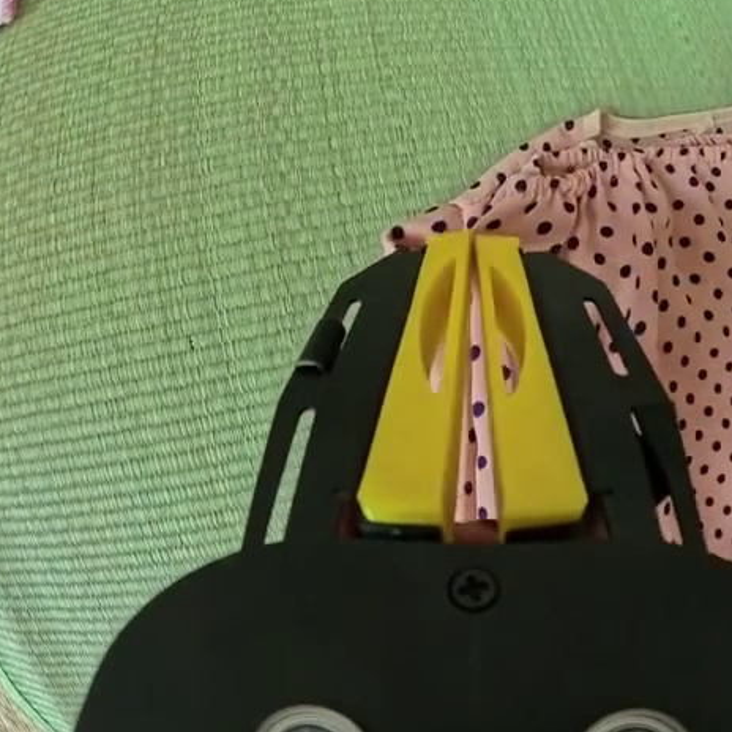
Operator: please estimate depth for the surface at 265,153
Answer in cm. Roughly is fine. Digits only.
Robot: 21
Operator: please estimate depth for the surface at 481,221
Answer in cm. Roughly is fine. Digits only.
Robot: 19
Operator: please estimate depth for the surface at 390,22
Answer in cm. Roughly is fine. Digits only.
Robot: 20
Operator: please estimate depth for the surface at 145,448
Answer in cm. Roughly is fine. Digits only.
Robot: 22
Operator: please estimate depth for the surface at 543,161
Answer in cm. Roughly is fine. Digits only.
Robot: 20
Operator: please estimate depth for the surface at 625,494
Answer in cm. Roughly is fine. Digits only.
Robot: 6
